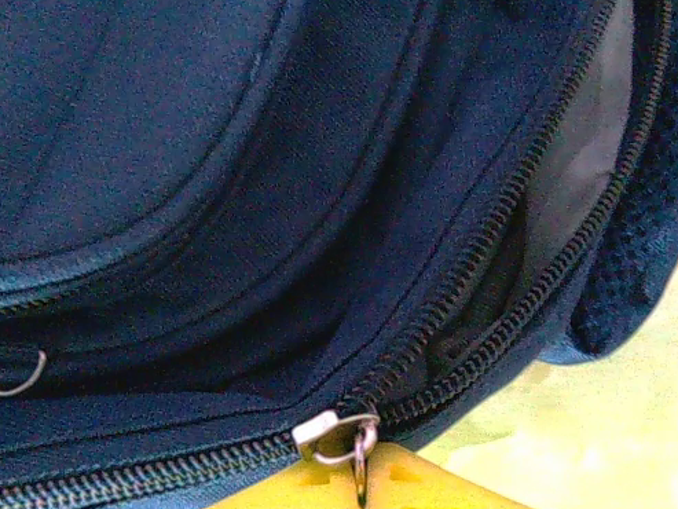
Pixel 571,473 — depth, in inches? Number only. 6
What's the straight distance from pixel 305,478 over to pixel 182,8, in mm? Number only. 92
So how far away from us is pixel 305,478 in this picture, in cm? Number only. 8
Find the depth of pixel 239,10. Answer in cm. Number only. 11
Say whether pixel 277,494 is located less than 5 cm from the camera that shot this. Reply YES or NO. NO
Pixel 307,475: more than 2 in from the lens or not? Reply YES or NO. YES
